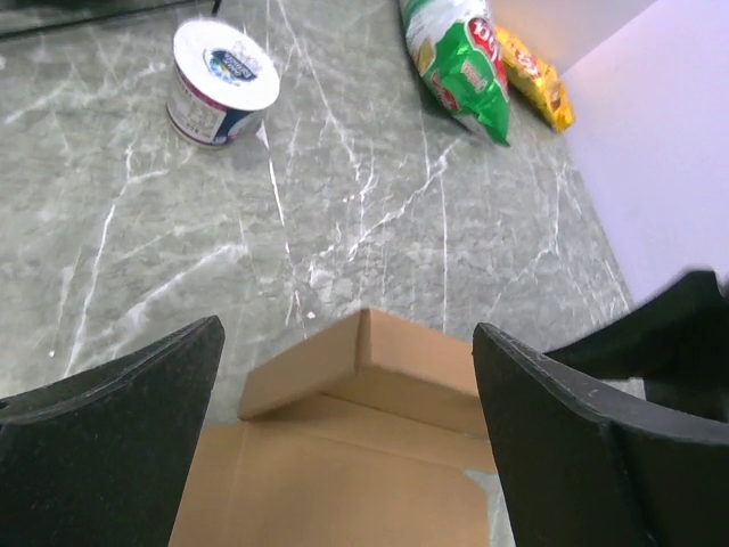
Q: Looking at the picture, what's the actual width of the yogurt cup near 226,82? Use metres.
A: roughly 0.068 m
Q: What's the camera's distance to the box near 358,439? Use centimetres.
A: roughly 32.3 cm
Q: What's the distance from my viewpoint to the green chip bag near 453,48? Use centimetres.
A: roughly 46.9 cm
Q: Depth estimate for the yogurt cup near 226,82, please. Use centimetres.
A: roughly 29.2 cm
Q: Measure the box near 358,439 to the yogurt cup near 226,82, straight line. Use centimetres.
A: roughly 26.2 cm
